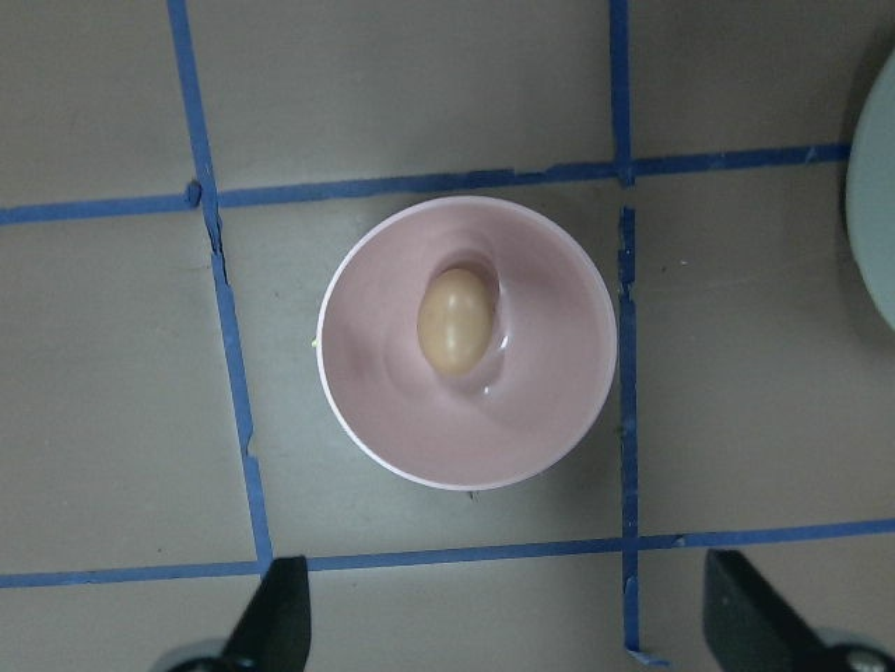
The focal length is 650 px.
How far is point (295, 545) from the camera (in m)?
0.42
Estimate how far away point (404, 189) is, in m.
0.37
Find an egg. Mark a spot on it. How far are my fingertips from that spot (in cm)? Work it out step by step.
Where the fingertips would meet: at (501, 570), depth ≈ 16.0 cm
Egg: at (455, 321), depth ≈ 35.4 cm
Forward = object depth − fingertip depth = 35.4 − 16.0 = 19.4 cm
Right of the fingertips ≈ -1.1 cm
Down from the fingertips ≈ -6.6 cm
Distance = √(forward² + right² + down²) = √(19.4² + (-1.1)² + (-6.6)²) = 20.5 cm
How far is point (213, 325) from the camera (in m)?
0.39
